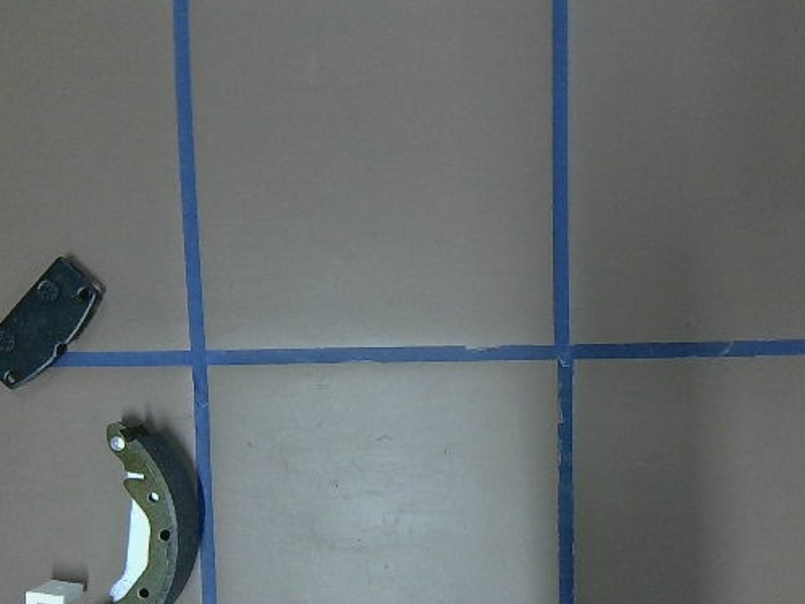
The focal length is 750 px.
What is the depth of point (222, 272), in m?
0.487
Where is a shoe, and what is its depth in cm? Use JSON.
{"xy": [155, 535], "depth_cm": 48.0}
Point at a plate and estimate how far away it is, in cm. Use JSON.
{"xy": [42, 323], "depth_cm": 48.3}
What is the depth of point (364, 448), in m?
0.494
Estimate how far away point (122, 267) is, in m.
0.489
